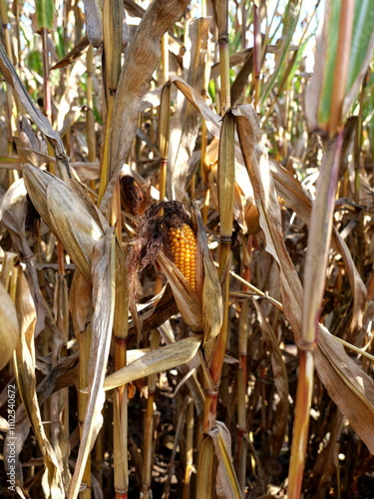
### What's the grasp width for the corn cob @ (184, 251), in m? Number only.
0.04

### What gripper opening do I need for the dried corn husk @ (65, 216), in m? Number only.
0.07

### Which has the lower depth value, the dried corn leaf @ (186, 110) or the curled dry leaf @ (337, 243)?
curled dry leaf

